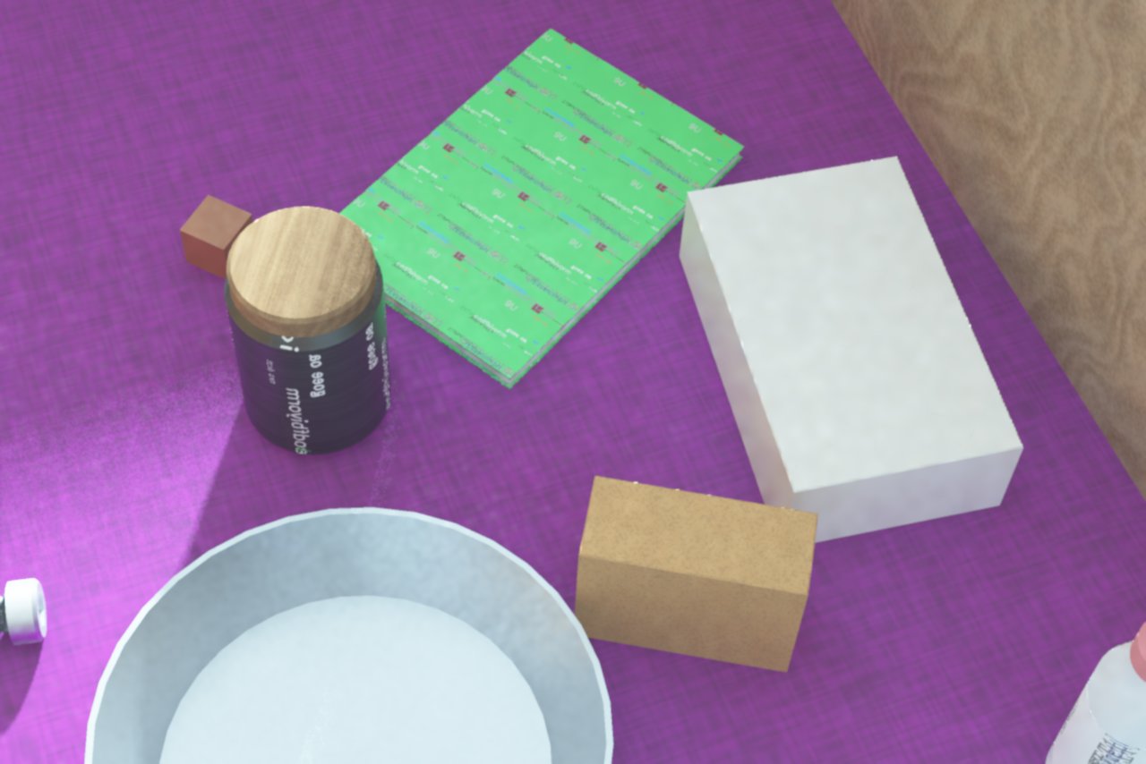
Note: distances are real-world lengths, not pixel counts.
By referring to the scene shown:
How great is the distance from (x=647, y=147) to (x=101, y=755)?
18.68 inches

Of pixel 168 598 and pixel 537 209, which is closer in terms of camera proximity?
pixel 168 598

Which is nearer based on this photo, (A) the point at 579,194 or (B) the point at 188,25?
(A) the point at 579,194

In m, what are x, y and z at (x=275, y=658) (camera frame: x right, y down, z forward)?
(-0.146, 0.136, 0.976)

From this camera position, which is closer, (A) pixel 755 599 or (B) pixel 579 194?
(A) pixel 755 599

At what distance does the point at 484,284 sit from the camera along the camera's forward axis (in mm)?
1101

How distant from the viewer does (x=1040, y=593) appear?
1.01m

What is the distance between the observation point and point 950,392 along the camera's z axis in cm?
101.2

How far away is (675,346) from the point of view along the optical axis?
1094 millimetres

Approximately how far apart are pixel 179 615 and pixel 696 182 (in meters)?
0.39

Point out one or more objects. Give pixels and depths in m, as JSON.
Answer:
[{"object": "cube", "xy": [213, 234], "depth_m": 1.091}, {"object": "box", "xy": [694, 573], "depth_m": 0.922}]

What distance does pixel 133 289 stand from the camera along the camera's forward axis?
1.10 meters

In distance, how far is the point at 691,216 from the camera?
3.551 feet

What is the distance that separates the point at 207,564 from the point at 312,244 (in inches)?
6.42

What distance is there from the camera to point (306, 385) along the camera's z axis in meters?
0.99

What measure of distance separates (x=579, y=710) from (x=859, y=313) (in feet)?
0.85

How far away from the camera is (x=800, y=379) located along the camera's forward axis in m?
1.01

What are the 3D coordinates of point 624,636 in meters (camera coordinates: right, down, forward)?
(0.025, 0.126, 0.984)
